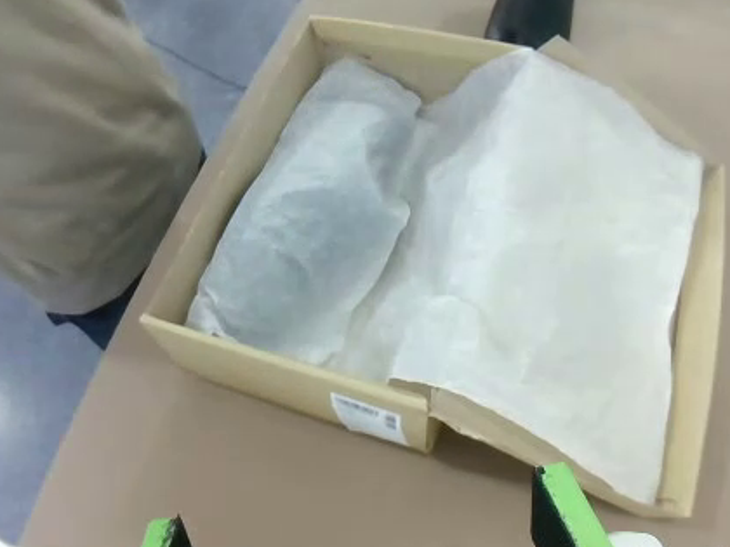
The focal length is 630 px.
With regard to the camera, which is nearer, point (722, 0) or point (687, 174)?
point (687, 174)

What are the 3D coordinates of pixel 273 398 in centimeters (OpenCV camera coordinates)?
(-7.1, 9.8, 48.1)

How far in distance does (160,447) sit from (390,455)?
191 millimetres

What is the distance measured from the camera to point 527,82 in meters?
0.46

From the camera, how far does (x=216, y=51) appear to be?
1977 millimetres

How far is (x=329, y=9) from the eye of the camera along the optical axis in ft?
2.44

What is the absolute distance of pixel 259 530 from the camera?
1.483 feet

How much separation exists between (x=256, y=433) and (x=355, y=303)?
13.3cm

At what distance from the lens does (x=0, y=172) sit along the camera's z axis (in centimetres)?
46.9

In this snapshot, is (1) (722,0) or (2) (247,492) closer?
(2) (247,492)

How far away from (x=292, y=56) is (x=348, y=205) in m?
0.17

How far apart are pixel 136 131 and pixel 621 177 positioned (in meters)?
0.44

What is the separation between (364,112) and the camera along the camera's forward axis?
19.63 inches

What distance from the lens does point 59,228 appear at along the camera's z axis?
1.800 feet

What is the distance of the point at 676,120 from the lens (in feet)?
2.03

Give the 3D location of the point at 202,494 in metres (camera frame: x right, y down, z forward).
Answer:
(-0.129, 0.176, 0.468)

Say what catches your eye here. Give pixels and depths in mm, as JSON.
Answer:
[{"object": "box", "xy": [275, 382], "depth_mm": 438}]
